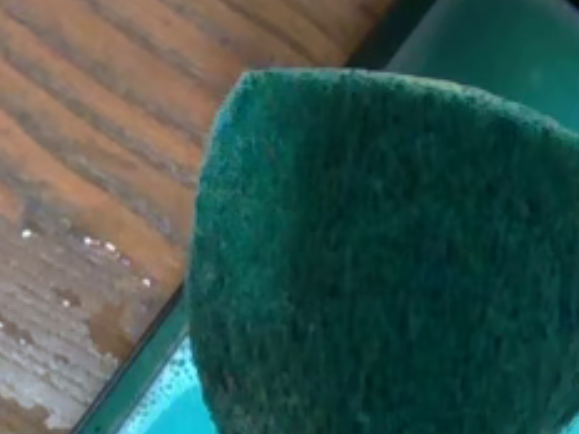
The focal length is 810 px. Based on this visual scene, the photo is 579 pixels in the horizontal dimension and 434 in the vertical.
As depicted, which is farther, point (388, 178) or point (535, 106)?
point (535, 106)

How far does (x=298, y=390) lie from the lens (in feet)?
0.271

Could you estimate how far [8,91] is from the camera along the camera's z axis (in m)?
0.194

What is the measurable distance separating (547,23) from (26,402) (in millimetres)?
154

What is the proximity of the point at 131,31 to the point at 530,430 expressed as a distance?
147mm

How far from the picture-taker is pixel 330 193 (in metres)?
0.086

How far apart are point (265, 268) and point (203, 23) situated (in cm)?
12.5

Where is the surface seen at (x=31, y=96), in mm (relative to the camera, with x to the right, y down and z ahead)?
(-58, -27, 195)

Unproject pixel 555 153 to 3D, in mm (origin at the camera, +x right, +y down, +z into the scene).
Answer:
(29, -7, 86)

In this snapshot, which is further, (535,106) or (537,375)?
(535,106)

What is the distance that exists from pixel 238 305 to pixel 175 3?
0.128 meters

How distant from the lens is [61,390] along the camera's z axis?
7.46 inches

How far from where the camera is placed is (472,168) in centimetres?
8.5

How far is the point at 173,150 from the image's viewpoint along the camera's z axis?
197 mm

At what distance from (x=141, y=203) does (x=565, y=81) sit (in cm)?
10.8

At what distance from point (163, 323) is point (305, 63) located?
2.79 inches

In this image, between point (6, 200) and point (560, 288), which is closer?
point (560, 288)

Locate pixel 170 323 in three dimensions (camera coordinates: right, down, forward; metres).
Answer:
(-0.027, 0.025, 0.188)

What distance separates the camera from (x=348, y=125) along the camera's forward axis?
88 millimetres

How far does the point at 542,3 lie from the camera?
0.660 ft

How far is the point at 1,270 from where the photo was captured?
0.625 ft
